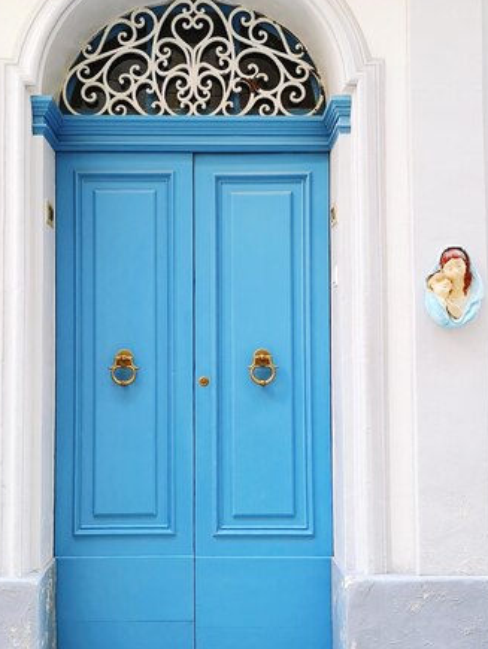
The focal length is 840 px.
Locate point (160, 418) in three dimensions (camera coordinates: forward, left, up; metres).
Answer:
(4.30, 0.43, -0.49)

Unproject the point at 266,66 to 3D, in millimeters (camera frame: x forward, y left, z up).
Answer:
(4444, -115, 1350)

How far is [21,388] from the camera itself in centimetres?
387

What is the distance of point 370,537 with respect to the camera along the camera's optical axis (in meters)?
3.88

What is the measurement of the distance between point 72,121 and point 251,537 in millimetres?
2325

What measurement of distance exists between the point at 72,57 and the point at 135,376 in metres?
1.69

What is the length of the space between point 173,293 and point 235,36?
1372 millimetres

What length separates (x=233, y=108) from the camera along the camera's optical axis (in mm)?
4414

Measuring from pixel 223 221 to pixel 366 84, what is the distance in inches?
38.6

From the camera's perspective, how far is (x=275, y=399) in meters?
4.32

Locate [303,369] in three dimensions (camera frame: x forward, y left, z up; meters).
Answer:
(4.33, -0.31, -0.23)

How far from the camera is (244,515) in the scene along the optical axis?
4276 millimetres

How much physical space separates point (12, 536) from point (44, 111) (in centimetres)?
202

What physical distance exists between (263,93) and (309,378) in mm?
1500

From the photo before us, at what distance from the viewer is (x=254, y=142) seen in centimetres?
436

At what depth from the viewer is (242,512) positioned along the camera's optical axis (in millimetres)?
4276

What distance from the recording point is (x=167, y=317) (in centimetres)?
434

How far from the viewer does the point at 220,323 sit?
435cm
